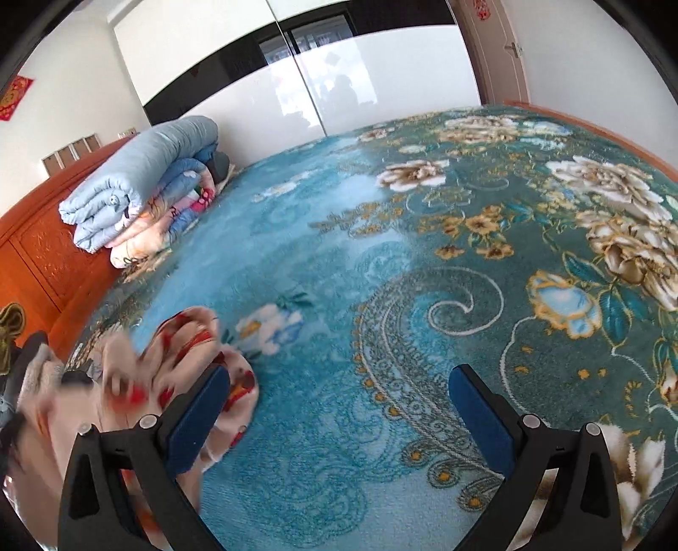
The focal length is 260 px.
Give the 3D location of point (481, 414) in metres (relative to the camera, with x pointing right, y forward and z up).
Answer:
(0.051, 0.074, -0.044)

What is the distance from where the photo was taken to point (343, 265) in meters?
0.33

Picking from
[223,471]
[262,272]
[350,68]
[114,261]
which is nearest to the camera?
[223,471]

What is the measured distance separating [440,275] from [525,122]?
0.84 m

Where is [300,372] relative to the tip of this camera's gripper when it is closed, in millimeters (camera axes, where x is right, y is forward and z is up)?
(-36, 107, -40)

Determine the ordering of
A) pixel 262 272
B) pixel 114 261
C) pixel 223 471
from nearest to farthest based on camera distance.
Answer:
pixel 223 471 < pixel 262 272 < pixel 114 261

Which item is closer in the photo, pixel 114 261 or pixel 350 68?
pixel 114 261

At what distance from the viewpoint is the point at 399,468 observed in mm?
144

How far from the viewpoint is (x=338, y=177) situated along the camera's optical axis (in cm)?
59.5

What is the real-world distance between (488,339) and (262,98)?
1.62 m

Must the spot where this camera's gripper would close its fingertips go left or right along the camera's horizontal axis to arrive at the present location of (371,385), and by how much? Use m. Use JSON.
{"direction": "right", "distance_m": 0.027}

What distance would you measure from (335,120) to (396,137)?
754 millimetres

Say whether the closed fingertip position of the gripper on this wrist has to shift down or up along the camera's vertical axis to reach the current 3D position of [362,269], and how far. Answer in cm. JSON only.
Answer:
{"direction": "up", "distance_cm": 6.3}

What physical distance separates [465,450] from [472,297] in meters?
0.14

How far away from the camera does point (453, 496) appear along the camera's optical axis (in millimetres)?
115

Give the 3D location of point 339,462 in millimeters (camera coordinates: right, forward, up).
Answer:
(1, 162, -125)

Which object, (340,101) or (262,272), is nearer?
(262,272)

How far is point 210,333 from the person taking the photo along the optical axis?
210mm

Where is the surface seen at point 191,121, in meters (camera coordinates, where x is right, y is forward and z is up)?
(-0.639, 0.829, 0.742)

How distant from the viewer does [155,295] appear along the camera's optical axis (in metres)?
0.52

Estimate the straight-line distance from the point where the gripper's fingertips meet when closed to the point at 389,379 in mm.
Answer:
88

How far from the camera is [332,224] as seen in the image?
0.43m

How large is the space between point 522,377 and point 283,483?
0.20 metres

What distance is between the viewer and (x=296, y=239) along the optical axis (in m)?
0.43

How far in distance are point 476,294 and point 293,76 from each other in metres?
1.55

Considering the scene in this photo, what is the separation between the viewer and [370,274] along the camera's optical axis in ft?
0.99

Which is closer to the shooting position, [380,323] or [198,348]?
[198,348]
